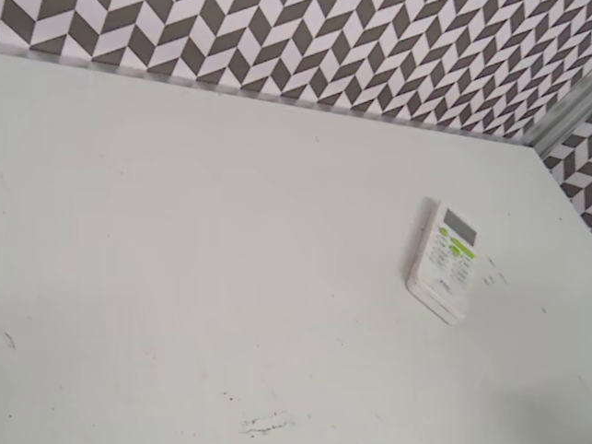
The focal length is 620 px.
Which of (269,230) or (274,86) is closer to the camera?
(269,230)

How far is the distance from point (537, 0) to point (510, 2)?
0.039m

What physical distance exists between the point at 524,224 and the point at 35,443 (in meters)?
0.599

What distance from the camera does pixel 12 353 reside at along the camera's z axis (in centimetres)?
30.8

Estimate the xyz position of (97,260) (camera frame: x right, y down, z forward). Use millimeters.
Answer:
(-124, 25, 378)

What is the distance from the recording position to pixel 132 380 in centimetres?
33.8

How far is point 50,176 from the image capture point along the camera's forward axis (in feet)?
1.304

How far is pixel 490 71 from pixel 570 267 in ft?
0.757

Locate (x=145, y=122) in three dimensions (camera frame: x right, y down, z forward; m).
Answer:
(-0.116, -0.069, 0.482)

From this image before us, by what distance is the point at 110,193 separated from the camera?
16.46 inches

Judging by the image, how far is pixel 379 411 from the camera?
0.432 metres

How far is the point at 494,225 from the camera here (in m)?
0.696

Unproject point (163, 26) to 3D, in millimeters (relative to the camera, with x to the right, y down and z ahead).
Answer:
(-109, -148, 523)

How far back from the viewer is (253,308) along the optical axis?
0.428 m

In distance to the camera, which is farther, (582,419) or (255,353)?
(582,419)

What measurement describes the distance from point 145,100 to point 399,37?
0.942 ft

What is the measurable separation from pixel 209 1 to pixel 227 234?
0.191 metres

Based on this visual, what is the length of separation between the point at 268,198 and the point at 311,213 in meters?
0.042

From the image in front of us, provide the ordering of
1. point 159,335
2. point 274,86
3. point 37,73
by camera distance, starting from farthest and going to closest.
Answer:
point 274,86 > point 37,73 > point 159,335

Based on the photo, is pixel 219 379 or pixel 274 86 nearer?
pixel 219 379

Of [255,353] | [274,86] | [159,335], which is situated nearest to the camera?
[159,335]

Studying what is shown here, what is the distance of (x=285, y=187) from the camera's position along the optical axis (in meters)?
0.533

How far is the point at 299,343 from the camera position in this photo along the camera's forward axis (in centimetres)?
43.1
